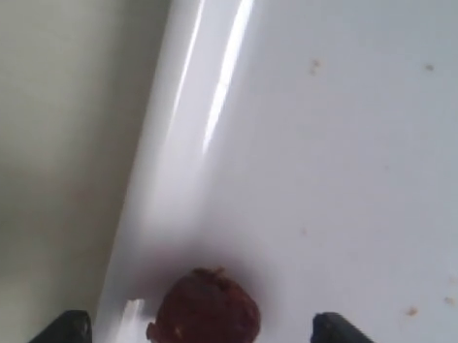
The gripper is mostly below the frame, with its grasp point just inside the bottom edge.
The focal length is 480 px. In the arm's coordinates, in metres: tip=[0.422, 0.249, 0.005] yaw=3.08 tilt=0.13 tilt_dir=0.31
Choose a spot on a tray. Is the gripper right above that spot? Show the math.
Tray: at (324, 157)
Spot straight below the gripper: (199, 336)
Gap right in the picture: about 0.029 m
Gap up in the picture: about 0.042 m
Picture right, in the arm's axes = (cos(yaw), sin(yaw)) = (cos(3.08), sin(3.08)) = (-0.998, 0.062)
Picture up, in the arm's axes = (-sin(yaw), cos(yaw)) = (-0.062, -0.998)
Move = gap right * picture right + gap up * picture up = 0.029 * (-0.998, 0.062) + 0.042 * (-0.062, -0.998) = (-0.032, -0.040) m
New position = tip + move = (0.422, 0.249) + (-0.032, -0.040) = (0.390, 0.209) m
Distance to move = sqrt((-0.032)^2 + (-0.040)^2) = 0.051 m
Lined up (within 0.02 m)? 0.051 >= 0.02, so no
